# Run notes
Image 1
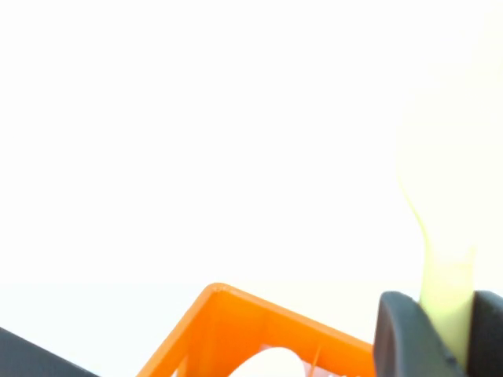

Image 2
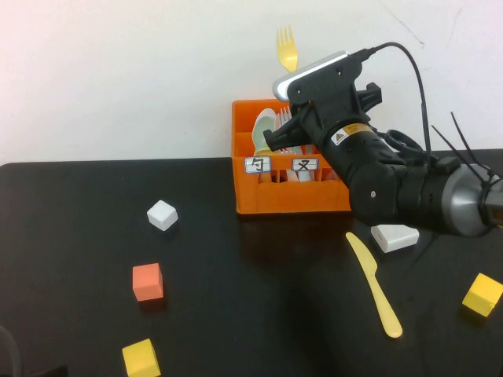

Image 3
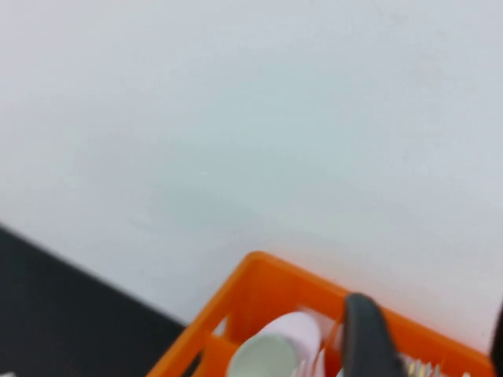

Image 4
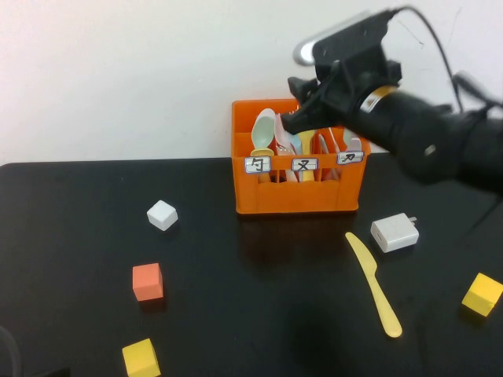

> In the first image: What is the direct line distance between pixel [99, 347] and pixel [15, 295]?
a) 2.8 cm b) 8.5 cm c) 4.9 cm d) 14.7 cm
b)
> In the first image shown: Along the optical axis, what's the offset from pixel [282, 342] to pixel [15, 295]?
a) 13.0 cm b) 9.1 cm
a)
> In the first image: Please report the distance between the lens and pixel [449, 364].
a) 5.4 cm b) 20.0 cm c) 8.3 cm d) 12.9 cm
c)
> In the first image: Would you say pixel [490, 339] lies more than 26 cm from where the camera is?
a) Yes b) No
b)
